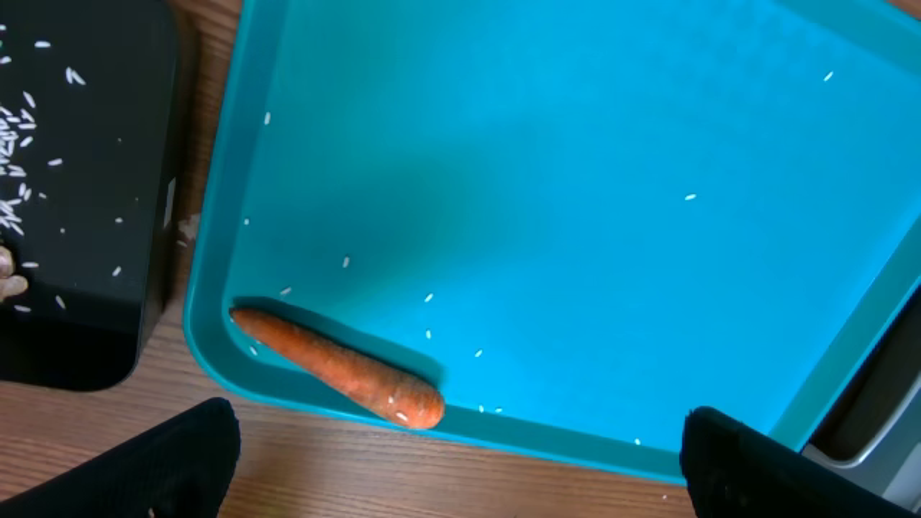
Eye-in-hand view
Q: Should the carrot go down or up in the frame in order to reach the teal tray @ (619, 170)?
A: up
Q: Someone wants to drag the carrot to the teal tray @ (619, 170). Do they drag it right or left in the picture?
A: right
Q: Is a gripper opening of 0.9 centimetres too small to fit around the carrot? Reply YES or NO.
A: YES
